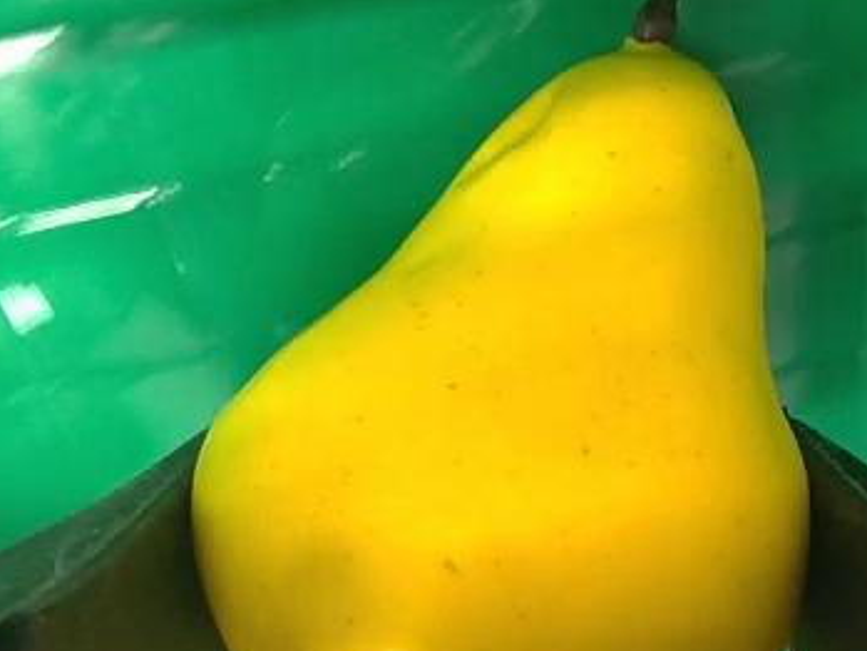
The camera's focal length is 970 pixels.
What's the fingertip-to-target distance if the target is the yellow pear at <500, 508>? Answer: The fingertips are 50 mm from the yellow pear at <500, 508>.
